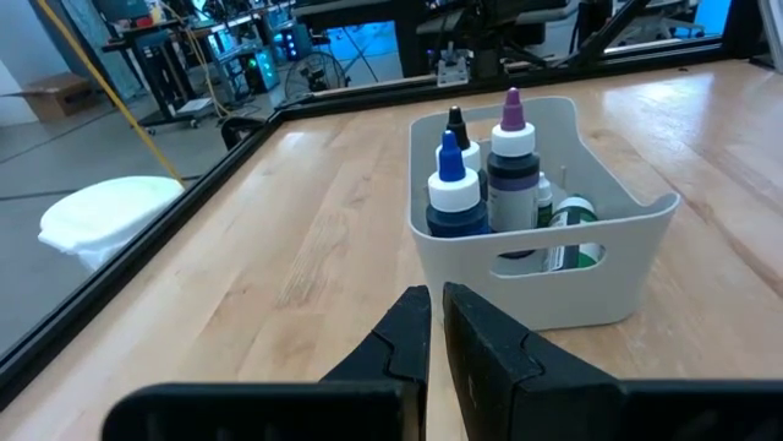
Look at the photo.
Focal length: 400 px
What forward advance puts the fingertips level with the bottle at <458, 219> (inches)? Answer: 4.2 inches forward.
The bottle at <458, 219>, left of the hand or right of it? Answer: Right, as far as I can tell.
